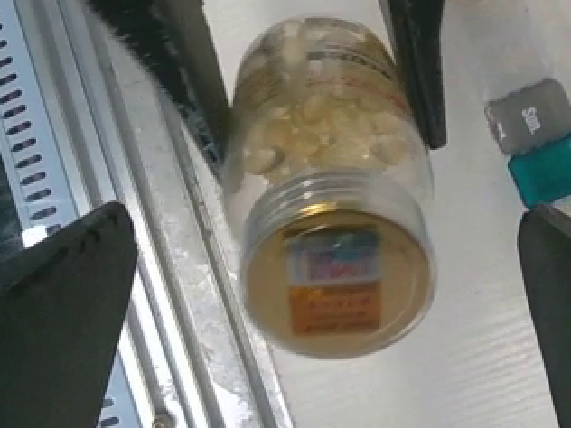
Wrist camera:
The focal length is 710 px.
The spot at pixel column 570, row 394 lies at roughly 11.9cm from the camera.
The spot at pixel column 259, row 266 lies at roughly 13.6cm from the camera.
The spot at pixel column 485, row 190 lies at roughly 36.5cm from the camera.
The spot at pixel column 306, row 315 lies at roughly 14.2cm from the camera.
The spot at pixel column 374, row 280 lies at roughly 13.8cm from the camera.
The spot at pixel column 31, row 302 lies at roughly 10.2cm from the camera.
